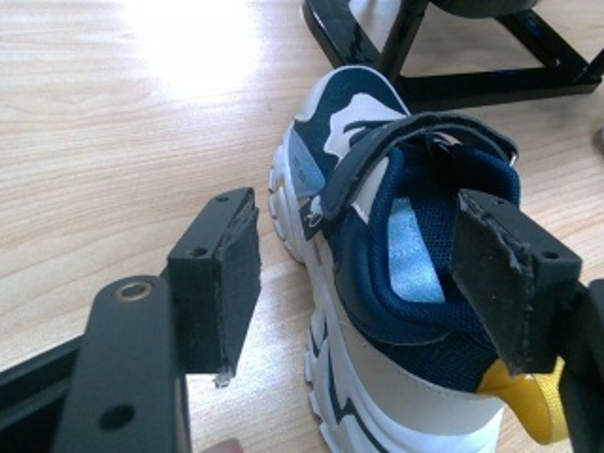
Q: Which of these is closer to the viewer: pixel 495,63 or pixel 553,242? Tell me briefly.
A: pixel 553,242
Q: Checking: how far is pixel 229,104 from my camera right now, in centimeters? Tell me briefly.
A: Approximately 27.7 centimetres.
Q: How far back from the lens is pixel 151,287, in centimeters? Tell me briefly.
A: 7.7 centimetres from the camera.
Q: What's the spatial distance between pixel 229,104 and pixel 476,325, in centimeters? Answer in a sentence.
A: The distance is about 22.5 centimetres.
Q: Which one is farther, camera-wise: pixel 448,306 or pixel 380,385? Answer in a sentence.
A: That would be pixel 380,385.
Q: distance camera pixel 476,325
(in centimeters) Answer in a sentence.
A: It's roughly 10.2 centimetres from the lens.
